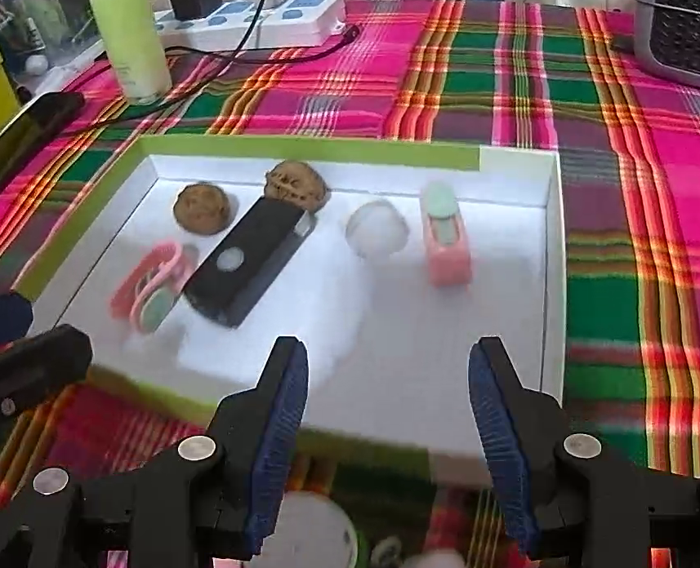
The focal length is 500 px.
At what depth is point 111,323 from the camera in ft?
0.765

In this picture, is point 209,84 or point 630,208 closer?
point 630,208

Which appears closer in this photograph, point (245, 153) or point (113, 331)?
point (113, 331)

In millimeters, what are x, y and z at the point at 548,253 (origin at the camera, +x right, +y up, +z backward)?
(88, 12, -211)

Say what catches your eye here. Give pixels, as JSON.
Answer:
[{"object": "green box tray", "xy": [555, 250]}]

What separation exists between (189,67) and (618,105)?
36.8 centimetres

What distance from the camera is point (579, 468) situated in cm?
7.2

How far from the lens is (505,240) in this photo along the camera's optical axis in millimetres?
228

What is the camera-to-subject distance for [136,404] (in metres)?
0.198

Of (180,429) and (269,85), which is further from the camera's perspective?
(269,85)

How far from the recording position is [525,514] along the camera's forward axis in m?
0.072

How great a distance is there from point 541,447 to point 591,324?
13.4cm

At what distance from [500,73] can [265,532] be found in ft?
1.128

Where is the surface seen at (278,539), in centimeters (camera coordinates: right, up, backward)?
(-2.1, -7.5, -13.3)

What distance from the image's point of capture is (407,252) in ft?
0.766

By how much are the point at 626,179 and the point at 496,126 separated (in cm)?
8.7

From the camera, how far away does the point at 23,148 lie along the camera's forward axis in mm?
352

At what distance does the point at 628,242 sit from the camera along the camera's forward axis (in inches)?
8.49
